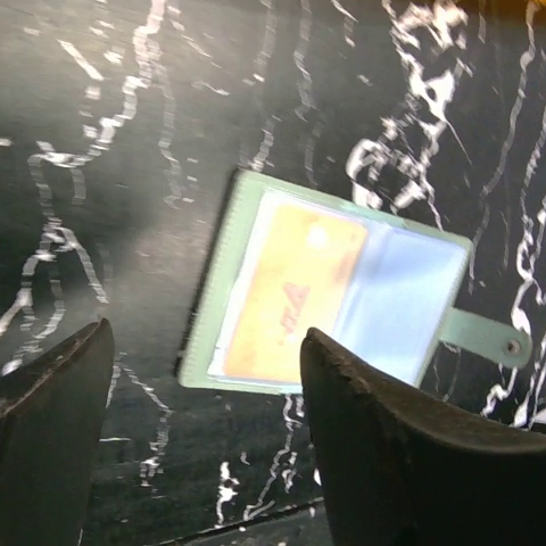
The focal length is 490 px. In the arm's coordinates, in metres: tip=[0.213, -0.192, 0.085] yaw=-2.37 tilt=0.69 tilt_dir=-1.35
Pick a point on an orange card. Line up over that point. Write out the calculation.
Orange card: at (314, 241)
Where the gripper would land: (139, 272)
Offset right in the picture ≈ 0.083 m
Offset up in the picture ≈ 0.008 m
Picture right, in the arm's axes = (cos(yaw), sin(yaw)) = (cos(-2.37), sin(-2.37)) = (-0.717, -0.697)
Picture up, in the arm's axes = (-sin(yaw), cos(yaw)) = (0.697, -0.717)
Move = offset right × picture right + offset up × picture up = 0.083 × (-0.717, -0.697) + 0.008 × (0.697, -0.717) = (-0.054, -0.064) m
Goal = tip + move = (0.213, -0.192) + (-0.054, -0.064) = (0.159, -0.256) m
Distance to move = √((-0.054)² + (-0.064)²) = 0.084 m
Lined up before moving (within 0.02 m)? 0.084 ≥ 0.02, so no
